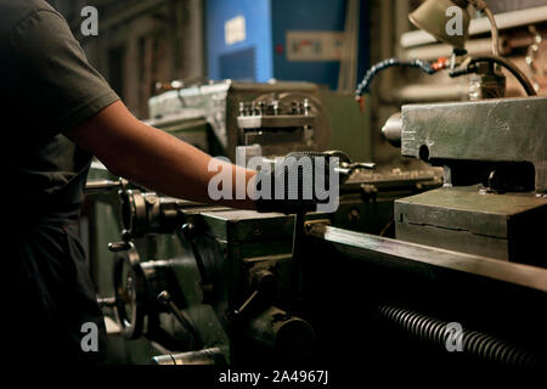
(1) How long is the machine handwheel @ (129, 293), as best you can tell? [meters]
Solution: roughly 0.21 m
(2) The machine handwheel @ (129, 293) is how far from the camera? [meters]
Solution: roughly 2.11 m
